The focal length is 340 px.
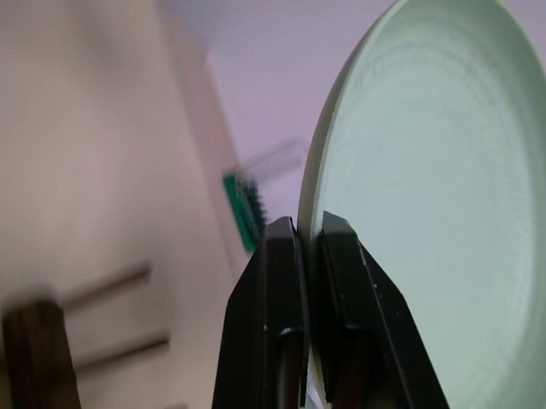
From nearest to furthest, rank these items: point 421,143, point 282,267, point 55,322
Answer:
point 282,267 → point 421,143 → point 55,322

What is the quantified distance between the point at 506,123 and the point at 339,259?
16.5 cm

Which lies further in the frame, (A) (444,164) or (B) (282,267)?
(A) (444,164)

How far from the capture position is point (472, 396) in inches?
5.91

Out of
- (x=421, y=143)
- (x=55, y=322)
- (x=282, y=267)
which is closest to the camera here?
(x=282, y=267)

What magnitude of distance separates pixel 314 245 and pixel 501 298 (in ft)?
0.501

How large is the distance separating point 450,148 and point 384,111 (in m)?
0.050

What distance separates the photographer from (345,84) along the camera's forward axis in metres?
0.088

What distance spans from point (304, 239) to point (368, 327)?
0.026 m

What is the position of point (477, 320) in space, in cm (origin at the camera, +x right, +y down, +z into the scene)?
(10.3, 5.8, 16.4)

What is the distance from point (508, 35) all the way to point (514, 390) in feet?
0.549

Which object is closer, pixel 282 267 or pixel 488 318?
pixel 282 267

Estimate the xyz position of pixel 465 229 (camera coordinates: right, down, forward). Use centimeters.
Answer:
(9.7, 1.3, 16.4)

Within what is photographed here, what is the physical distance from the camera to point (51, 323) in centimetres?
22.8

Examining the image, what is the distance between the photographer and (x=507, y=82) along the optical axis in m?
0.169

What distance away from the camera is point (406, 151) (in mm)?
139

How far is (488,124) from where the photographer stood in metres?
0.172

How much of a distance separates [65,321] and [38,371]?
0.041 meters

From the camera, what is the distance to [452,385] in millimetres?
147

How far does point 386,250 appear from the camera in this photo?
13.2 cm

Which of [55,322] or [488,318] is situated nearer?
[488,318]

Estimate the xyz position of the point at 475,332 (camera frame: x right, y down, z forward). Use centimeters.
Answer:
(10.1, 6.3, 16.2)

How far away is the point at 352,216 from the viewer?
12.1cm
